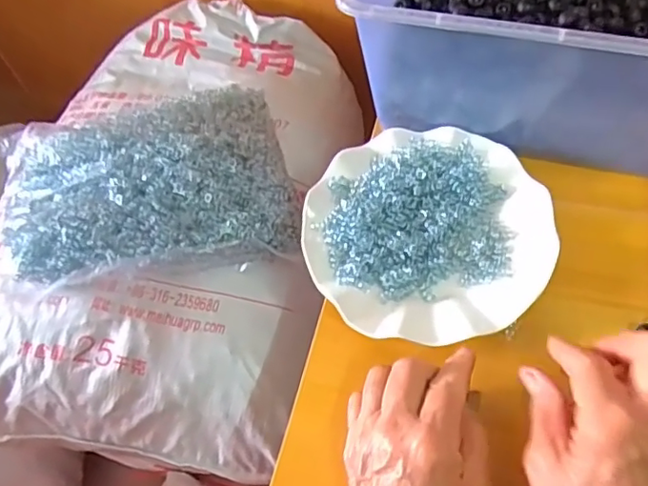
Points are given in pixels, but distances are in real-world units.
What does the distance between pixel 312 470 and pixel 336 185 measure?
0.696ft

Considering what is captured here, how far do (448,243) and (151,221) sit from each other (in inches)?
10.34

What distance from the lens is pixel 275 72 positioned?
0.693m

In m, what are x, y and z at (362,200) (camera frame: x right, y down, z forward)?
(0.030, -0.032, 0.438)

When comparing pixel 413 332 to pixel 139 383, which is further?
pixel 139 383

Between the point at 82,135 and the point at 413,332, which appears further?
the point at 82,135

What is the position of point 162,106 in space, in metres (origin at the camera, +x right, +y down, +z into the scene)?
(-0.158, -0.134, 0.570)

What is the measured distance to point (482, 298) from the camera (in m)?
0.404

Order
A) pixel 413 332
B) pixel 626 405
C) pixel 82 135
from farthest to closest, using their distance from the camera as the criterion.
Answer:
pixel 82 135 → pixel 413 332 → pixel 626 405

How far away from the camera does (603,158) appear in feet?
1.490

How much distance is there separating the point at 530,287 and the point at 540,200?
0.072 meters

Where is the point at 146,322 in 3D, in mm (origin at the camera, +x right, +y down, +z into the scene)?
(-155, 70, 507)

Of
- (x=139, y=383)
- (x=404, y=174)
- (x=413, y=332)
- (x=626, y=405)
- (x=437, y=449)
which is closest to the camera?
(x=626, y=405)

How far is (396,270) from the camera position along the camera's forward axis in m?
0.419

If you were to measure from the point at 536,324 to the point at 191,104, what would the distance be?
38.1 cm

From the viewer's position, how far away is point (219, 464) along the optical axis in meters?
0.534

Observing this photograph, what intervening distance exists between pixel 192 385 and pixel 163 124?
24.3cm

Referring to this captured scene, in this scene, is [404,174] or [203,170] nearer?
[404,174]

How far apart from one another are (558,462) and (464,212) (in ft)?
0.672

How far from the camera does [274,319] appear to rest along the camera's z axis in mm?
525

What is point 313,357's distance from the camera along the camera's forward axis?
40.4cm

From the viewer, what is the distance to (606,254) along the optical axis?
428mm

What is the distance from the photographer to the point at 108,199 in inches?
20.45
